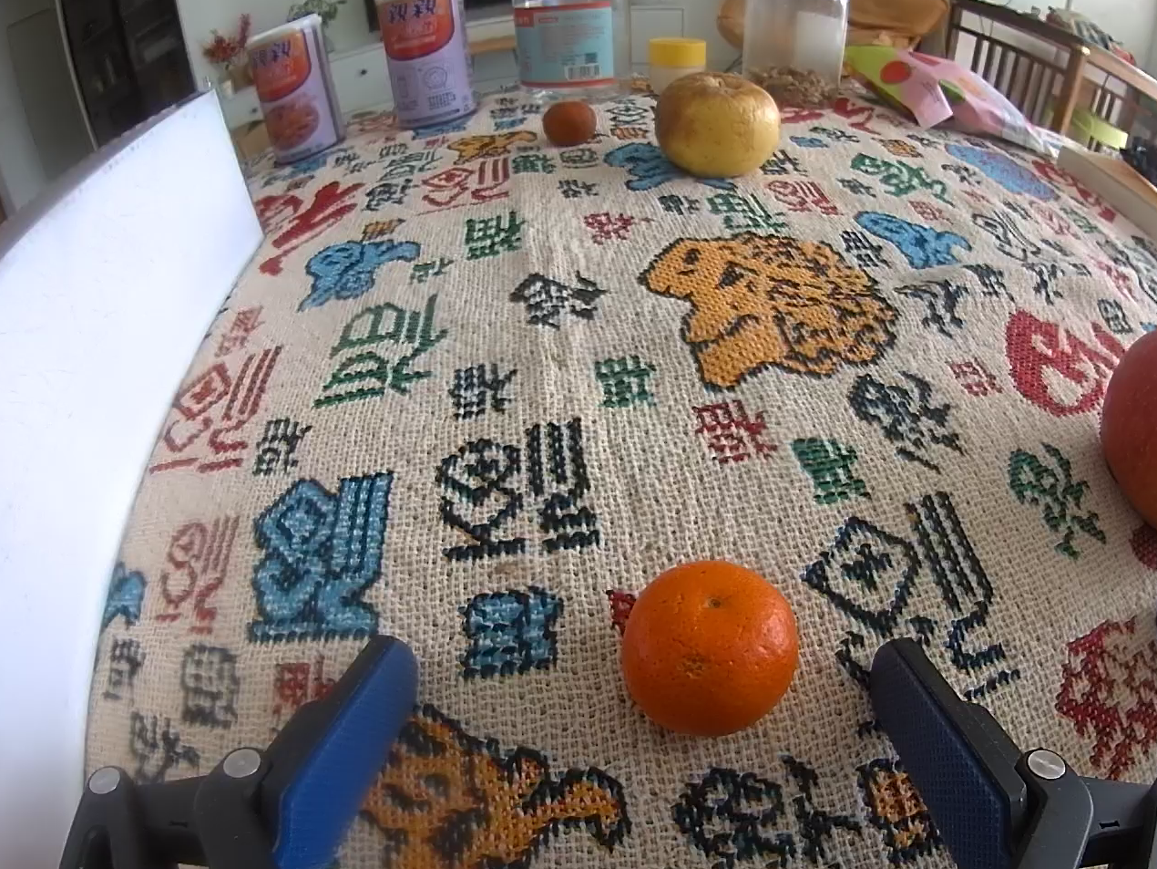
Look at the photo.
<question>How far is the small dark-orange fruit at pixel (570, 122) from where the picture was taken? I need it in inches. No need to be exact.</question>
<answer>11 inches</answer>
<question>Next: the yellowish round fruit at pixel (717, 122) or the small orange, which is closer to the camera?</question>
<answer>the small orange</answer>
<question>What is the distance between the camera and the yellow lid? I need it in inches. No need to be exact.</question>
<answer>14 inches</answer>
